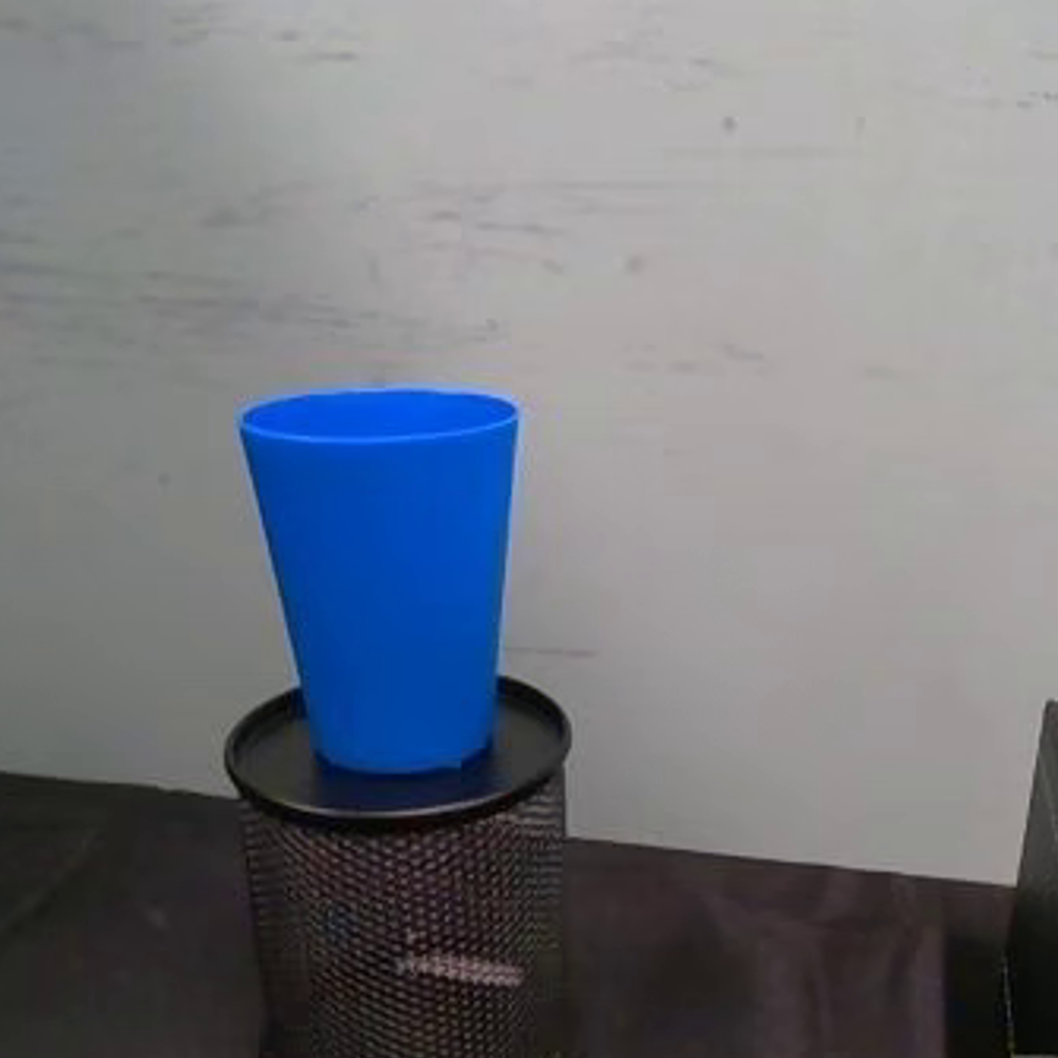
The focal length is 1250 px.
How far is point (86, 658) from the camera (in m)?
0.819
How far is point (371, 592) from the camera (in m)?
0.273
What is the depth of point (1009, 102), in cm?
60.8
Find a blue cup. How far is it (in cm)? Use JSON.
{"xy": [380, 484], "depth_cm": 26.0}
